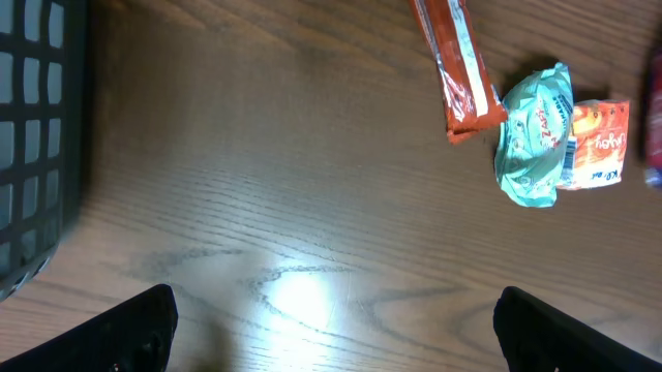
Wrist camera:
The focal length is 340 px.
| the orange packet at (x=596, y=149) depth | 27.7 centimetres. |
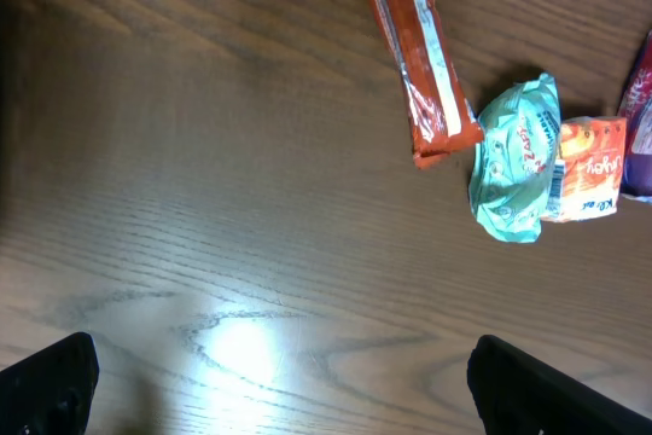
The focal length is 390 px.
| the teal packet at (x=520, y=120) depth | 26.1 centimetres. |
